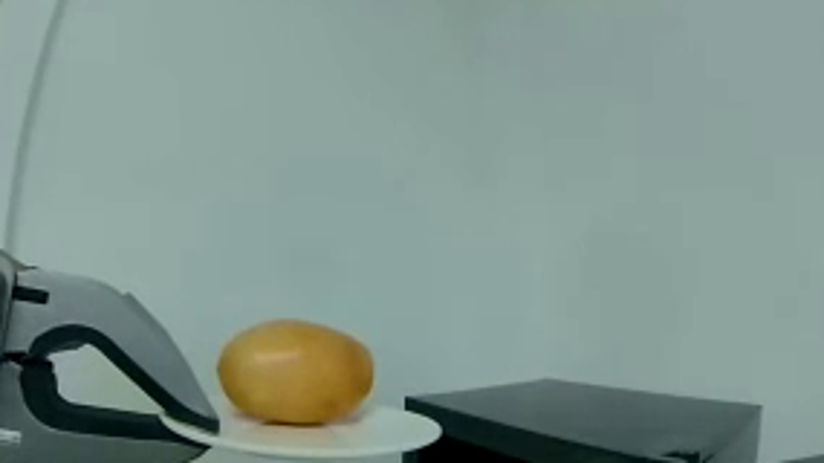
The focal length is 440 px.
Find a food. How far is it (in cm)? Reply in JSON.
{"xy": [284, 368], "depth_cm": 22.5}
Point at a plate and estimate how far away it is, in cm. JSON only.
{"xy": [374, 441], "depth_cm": 20.2}
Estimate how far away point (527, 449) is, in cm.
44.5
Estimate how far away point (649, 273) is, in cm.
76.6
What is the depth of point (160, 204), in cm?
63.1
